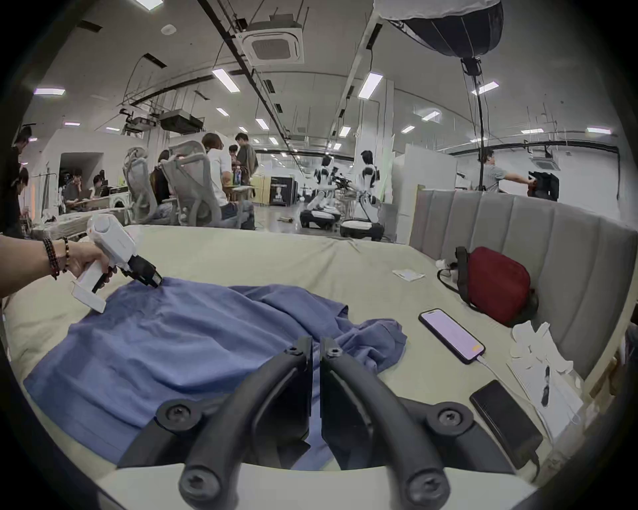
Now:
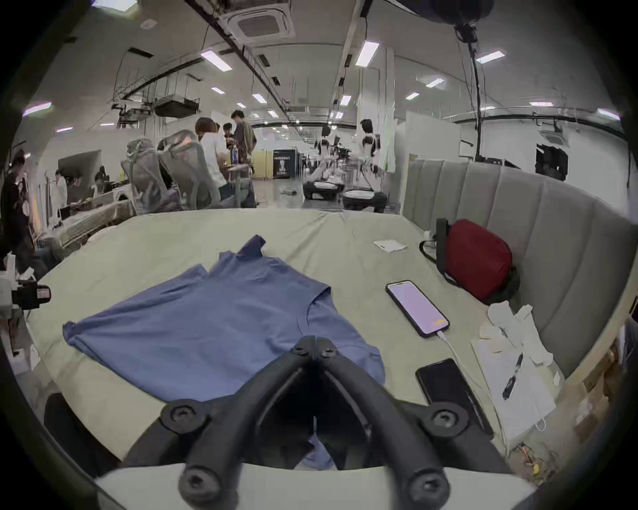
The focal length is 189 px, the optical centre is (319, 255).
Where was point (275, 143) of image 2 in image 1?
[273, 170]
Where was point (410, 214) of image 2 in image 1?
[418, 244]
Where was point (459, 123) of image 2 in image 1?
[454, 155]
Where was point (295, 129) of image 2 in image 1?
[293, 158]
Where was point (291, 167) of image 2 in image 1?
[287, 195]
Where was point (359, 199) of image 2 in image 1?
[357, 229]
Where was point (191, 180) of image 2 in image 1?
[193, 195]
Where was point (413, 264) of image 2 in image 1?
[436, 292]
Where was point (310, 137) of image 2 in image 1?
[307, 167]
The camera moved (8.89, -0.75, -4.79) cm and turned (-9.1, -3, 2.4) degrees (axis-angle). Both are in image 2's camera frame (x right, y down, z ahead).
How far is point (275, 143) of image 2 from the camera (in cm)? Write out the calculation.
In image 1: (273, 170)
Lens distortion: too large to triangulate
Depth by eye ≈ 638.1 cm
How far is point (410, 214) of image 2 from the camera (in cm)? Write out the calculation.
In image 1: (418, 244)
Lens distortion: too large to triangulate
Depth by eye ≈ 93.7 cm
